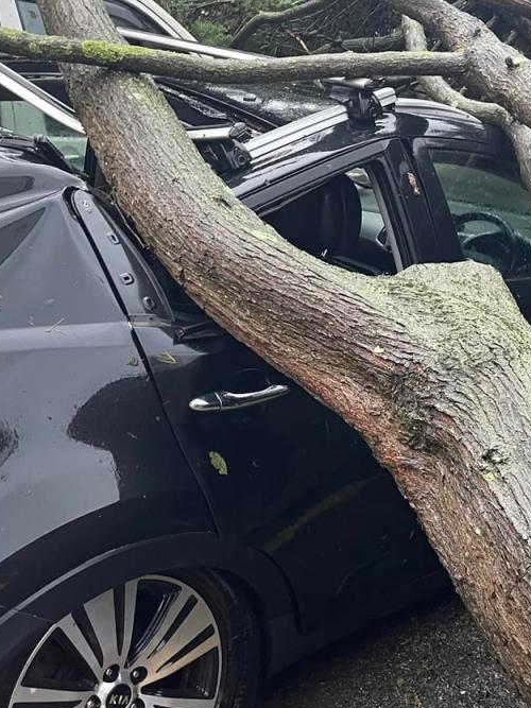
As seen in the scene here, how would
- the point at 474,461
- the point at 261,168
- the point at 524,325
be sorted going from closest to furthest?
the point at 474,461
the point at 524,325
the point at 261,168

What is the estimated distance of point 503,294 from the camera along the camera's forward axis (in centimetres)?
260

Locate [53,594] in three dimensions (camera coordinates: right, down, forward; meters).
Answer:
(-0.44, 0.50, 2.08)

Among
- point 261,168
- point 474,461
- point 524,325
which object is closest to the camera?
point 474,461

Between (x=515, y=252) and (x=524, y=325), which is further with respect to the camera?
(x=515, y=252)

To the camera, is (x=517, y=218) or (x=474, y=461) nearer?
(x=474, y=461)

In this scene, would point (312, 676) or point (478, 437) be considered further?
point (312, 676)

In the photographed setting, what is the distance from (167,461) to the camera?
7.44ft

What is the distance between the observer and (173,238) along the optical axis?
8.56 feet

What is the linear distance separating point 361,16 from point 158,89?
9.34ft

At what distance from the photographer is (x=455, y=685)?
9.39 ft

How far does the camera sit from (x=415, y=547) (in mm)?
2868

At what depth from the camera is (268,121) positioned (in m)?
3.26

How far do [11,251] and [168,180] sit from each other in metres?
0.63

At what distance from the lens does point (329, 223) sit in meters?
3.13

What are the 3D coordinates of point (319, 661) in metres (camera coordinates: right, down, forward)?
(0.17, 0.95, 3.00)

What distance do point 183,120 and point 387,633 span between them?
6.14 feet

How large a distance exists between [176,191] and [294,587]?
112cm

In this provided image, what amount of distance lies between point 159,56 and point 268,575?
69.5 inches

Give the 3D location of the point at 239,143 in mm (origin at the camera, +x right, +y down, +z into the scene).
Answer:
(-78, -646, 2973)

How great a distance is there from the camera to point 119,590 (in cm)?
224

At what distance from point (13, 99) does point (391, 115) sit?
1.36m

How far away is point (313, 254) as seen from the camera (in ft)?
10.3
